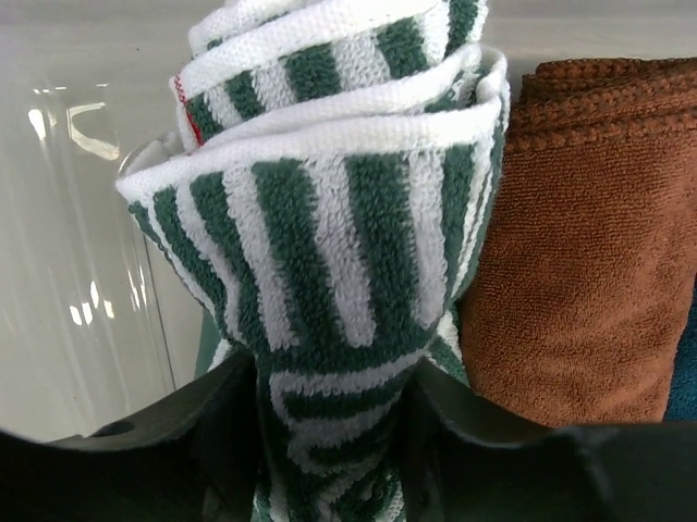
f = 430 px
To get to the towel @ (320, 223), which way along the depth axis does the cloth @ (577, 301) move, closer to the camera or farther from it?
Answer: closer
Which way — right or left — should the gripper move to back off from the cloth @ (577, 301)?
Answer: left
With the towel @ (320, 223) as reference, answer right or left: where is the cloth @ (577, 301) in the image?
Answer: right
